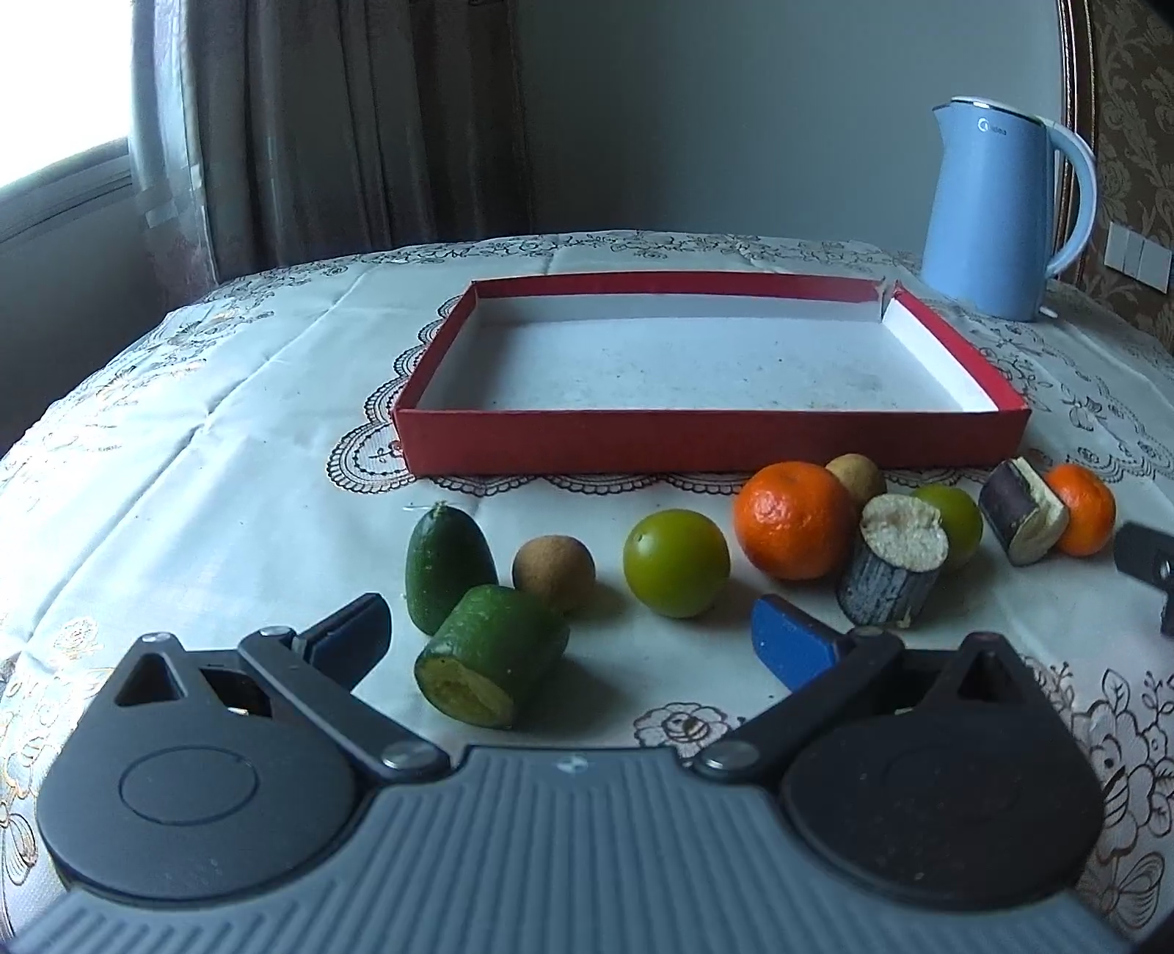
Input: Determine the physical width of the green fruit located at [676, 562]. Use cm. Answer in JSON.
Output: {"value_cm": 3.3}
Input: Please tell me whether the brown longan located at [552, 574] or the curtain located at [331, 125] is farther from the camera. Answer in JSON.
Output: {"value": "curtain"}
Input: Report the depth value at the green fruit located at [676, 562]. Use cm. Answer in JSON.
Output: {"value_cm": 15.8}
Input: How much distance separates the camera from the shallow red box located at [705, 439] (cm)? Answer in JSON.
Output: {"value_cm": 21.7}
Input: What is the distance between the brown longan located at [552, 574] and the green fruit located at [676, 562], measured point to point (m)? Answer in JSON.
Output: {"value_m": 0.038}
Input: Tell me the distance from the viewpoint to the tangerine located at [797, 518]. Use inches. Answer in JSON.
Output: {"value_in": 6.4}
